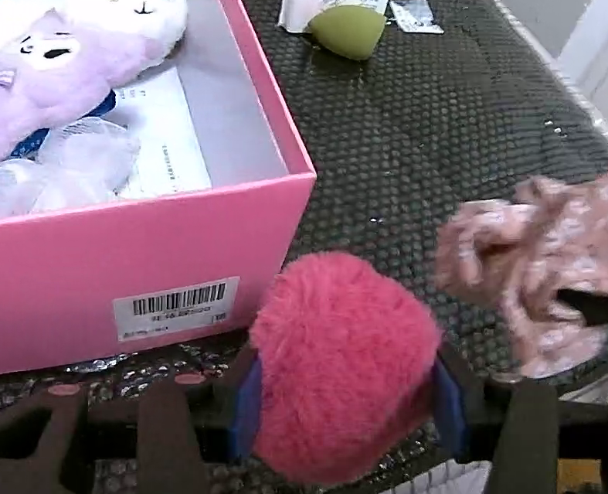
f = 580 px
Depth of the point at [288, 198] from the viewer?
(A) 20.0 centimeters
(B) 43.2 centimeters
A
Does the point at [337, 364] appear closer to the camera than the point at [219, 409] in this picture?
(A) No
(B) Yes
A
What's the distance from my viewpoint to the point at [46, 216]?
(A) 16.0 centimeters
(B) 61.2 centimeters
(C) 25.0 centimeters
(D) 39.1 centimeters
A
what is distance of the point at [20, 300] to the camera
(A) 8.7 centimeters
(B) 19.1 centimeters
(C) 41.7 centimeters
B
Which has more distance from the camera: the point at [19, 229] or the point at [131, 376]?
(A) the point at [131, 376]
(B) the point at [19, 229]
A
